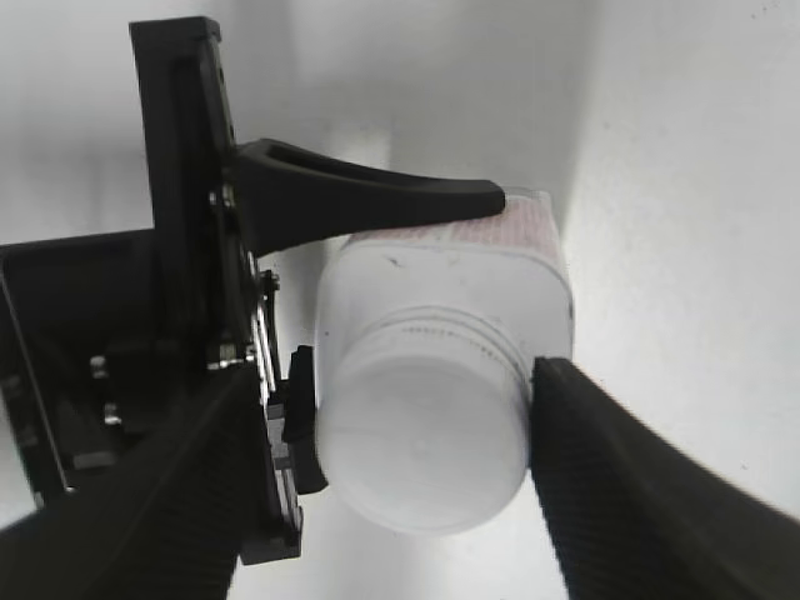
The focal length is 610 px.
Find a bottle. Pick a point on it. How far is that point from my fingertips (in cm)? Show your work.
Where the fingertips would meet: pixel (397, 405), depth: about 12.1 cm
Bottle: pixel (438, 315), depth: about 11.7 cm
Ahead = object depth - fingertip depth = 11.7 - 12.1 = -0.4 cm
Right of the fingertips: about 0.8 cm
Down from the fingertips: about -1.8 cm
Distance = sqrt(ahead^2 + right^2 + down^2) = sqrt((-0.4)^2 + 0.8^2 + (-1.8)^2) = 2.0 cm
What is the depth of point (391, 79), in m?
0.213
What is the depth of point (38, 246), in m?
0.145
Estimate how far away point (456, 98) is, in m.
0.211
